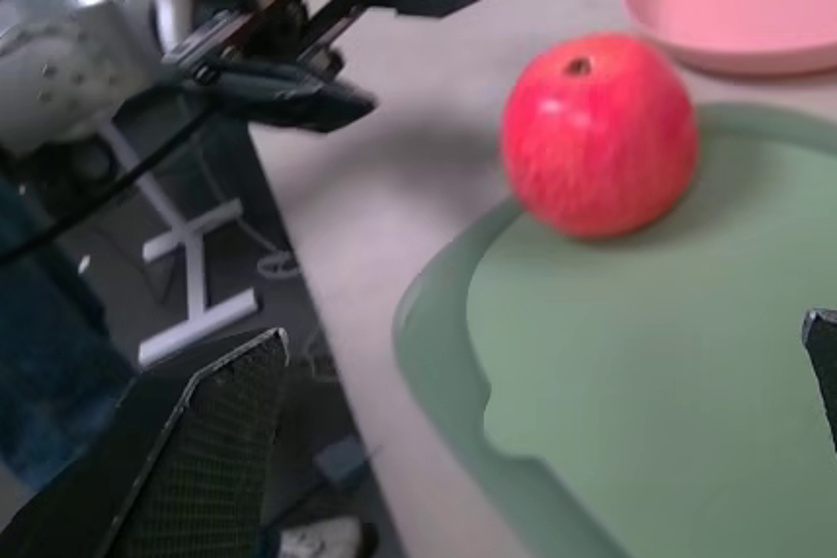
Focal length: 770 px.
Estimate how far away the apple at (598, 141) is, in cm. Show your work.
Actual size ≈ 7.8 cm
Opposite edges: (581, 37), (615, 235)
Size in pixels = √((615 - 581)² + (235 - 37)²) = 201 px
Depth = focal length · actual size / size in pixels = 770 · 7.8 / 201 = 29.9 cm
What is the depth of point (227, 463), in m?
0.08
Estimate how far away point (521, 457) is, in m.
0.26
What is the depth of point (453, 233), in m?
0.36
